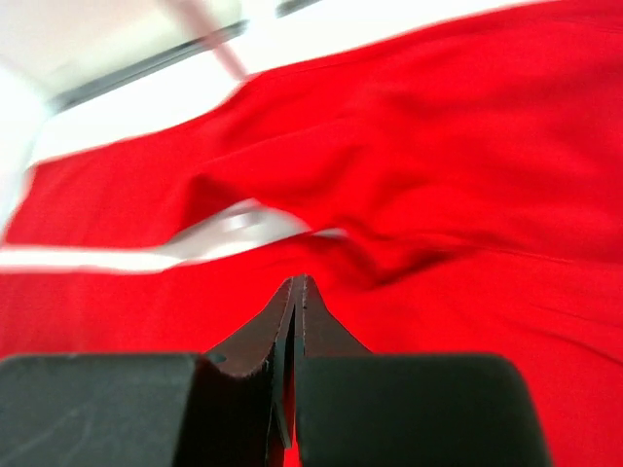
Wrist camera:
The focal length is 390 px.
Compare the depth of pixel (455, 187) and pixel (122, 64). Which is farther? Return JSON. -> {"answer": "pixel (122, 64)"}
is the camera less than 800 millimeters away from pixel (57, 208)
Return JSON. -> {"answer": true}
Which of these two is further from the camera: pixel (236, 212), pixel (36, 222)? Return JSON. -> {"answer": "pixel (36, 222)"}
